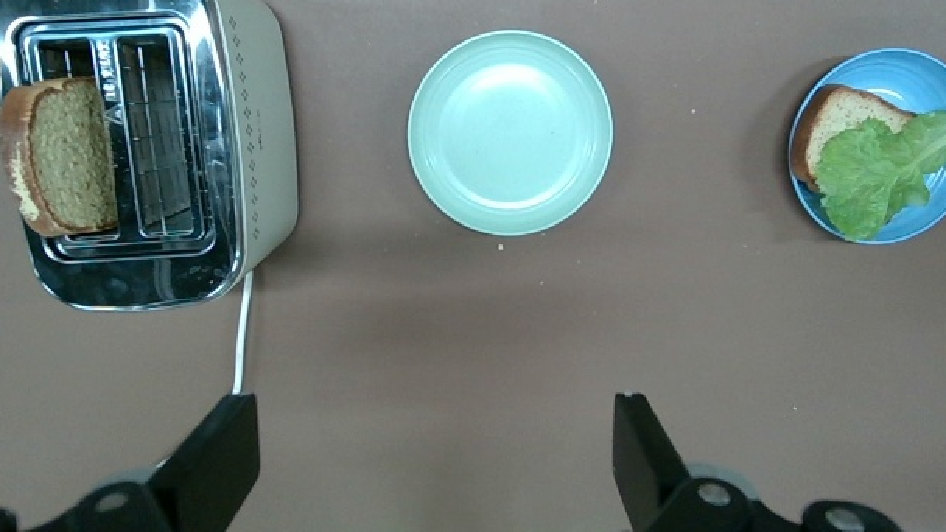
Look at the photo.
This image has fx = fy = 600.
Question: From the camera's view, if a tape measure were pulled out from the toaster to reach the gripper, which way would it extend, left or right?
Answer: right

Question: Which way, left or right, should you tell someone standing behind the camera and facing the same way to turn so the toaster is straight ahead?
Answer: left

